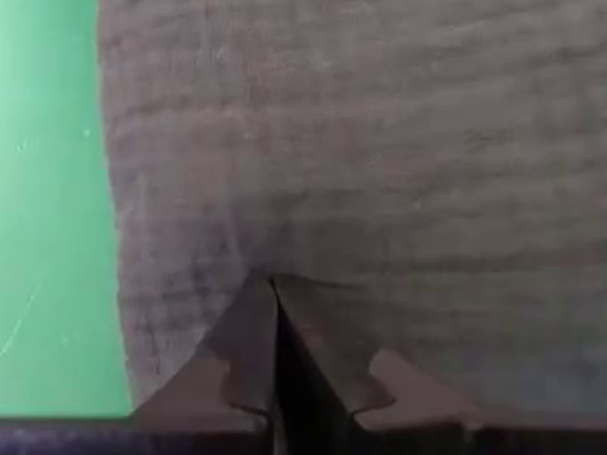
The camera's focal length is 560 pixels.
| the spot at 243,105 distance to camera | 10.6 cm |
| sensor-to-spot at 199,94 distance | 10.7 cm |
| the spot at 294,118 distance from viewpoint | 10.5 cm |
